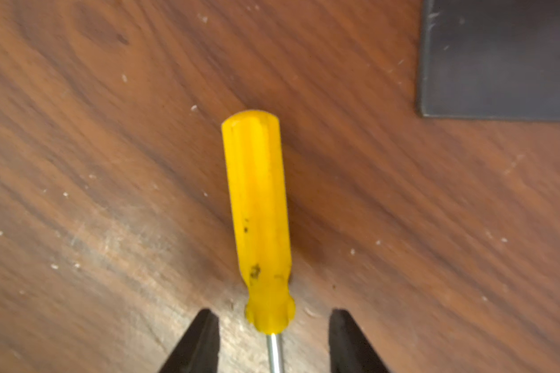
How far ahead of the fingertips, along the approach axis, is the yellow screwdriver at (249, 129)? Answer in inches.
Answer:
Approximately 0.8 inches
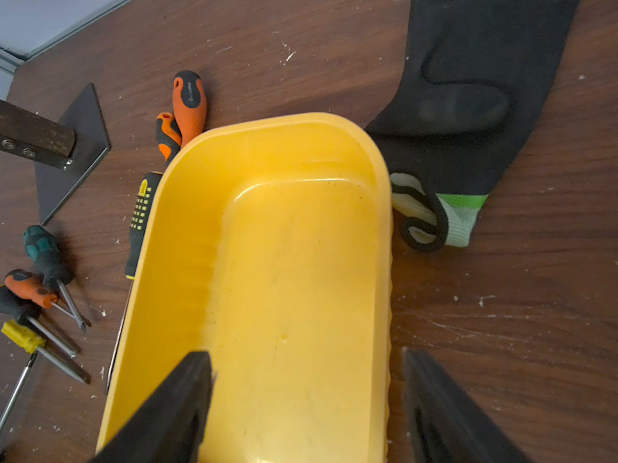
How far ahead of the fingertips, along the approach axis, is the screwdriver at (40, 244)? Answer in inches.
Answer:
Approximately 9.5 inches
